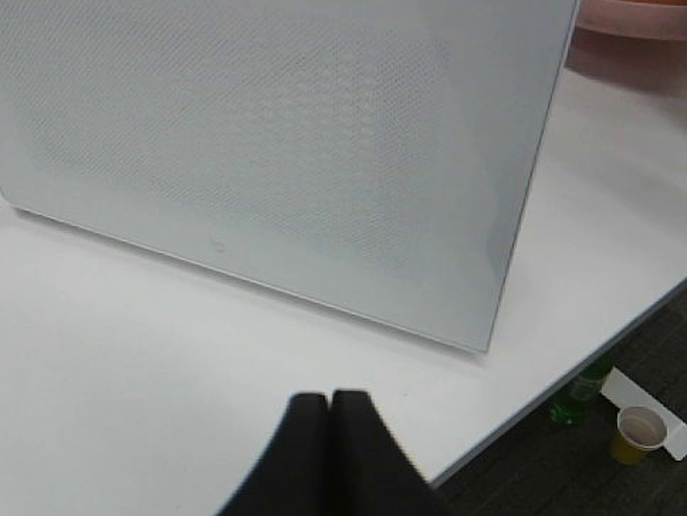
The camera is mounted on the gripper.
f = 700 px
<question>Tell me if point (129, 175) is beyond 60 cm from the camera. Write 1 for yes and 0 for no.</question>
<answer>0</answer>
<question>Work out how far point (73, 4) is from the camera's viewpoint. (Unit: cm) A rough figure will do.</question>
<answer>About 32 cm.</answer>
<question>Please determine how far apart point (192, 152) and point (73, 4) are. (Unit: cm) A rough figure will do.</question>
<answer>It's about 9 cm.</answer>
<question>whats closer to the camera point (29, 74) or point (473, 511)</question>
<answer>Point (29, 74), it seems.</answer>
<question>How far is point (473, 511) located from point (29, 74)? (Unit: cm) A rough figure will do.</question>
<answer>Just about 97 cm.</answer>
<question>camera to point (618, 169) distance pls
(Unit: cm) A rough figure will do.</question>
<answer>Looks like 54 cm.</answer>
